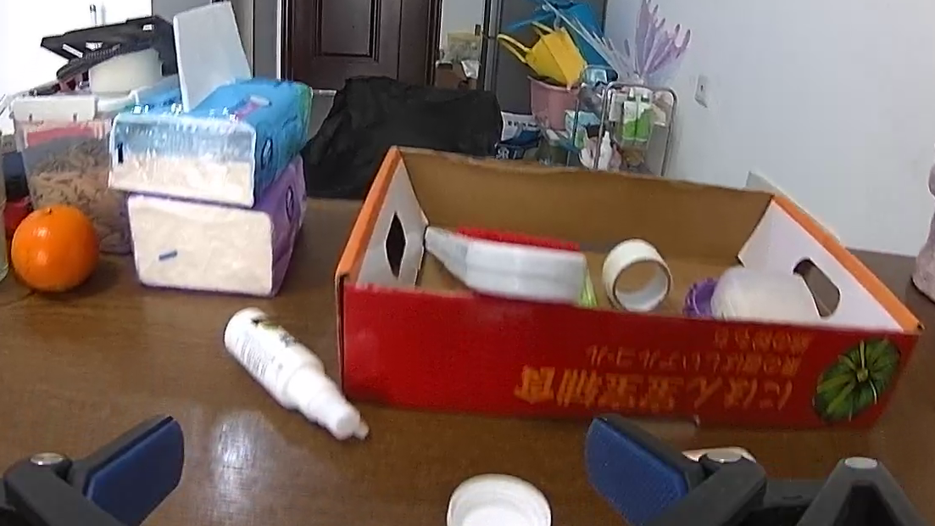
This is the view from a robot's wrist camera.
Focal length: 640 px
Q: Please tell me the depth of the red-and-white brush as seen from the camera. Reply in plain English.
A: Seen from the camera, the red-and-white brush lies at a depth of 0.264 meters.
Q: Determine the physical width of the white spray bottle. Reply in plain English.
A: The real width of the white spray bottle is roughly 0.030 meters.
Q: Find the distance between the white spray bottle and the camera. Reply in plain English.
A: From the lens, the white spray bottle is about 0.305 meters away.
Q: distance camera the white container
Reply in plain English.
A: The camera sees the white container at a depth of 0.332 meters.
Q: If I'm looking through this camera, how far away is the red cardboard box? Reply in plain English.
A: The camera is separated from the red cardboard box by 0.297 meters.
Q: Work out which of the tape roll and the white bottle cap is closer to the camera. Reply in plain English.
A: The nearer to the camera, of the tape roll and the white bottle cap, is the white bottle cap.
